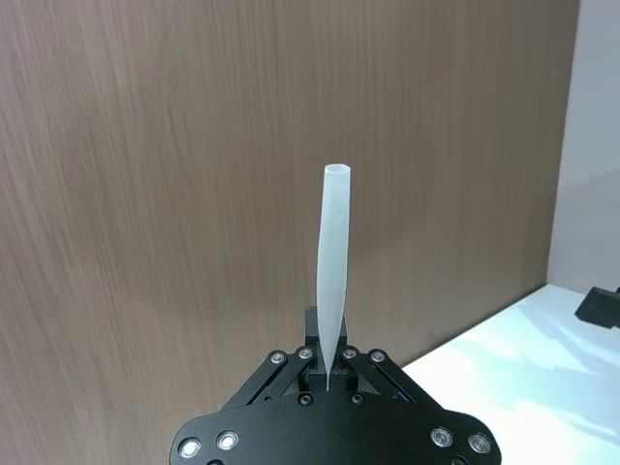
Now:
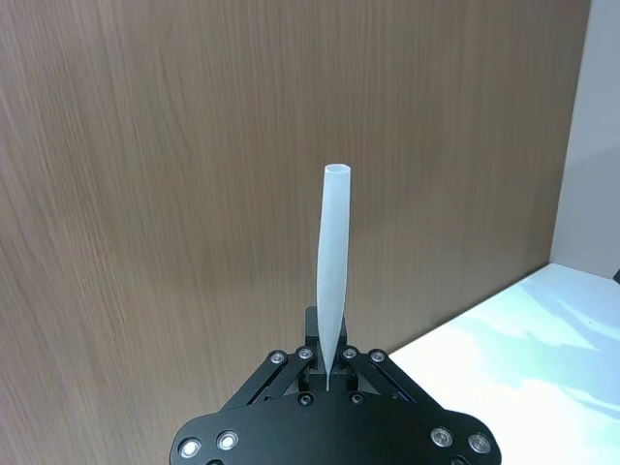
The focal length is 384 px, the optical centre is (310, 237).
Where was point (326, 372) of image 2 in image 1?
moved
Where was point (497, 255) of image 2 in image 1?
[493, 277]
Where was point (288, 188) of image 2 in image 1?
[286, 221]
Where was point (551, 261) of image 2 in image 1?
[548, 282]
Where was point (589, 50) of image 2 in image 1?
[576, 81]
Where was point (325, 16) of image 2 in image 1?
[319, 64]
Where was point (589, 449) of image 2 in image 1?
out of view
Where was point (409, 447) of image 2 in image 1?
on the gripper
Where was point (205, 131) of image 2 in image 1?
[208, 172]
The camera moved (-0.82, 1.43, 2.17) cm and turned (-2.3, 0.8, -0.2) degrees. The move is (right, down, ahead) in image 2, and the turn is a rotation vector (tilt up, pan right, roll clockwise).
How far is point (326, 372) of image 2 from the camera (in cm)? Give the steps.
Match in image 1: it moved, so can't triangulate
Depth ≈ 13.9 cm
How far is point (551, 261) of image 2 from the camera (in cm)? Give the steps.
Match in image 1: (548, 282)
Lens distortion: small
With the camera's turn undone = (548, 282) rotated by (2.3, -0.8, 0.2) degrees = (540, 267)
Disparity in x = 540 - 551 = -11 px
Pixels from centre = 540 - 310 = 230 px
Depth = (focal length · move right - pixels from centre · move ahead) / disparity = (384 · (-0.82) - 230 · 2.17) / (-11) = (-314.88 - 499.1) / (-11) = -813.98 / (-11) = 74.0 cm
